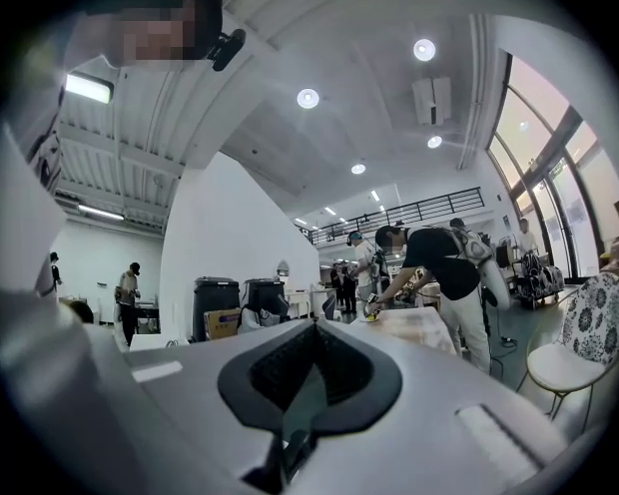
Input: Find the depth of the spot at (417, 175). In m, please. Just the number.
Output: 5.34
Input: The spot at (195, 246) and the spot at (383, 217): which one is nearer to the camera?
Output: spot at (195, 246)
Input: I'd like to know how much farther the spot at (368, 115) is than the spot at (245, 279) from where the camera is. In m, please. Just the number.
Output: 1.03
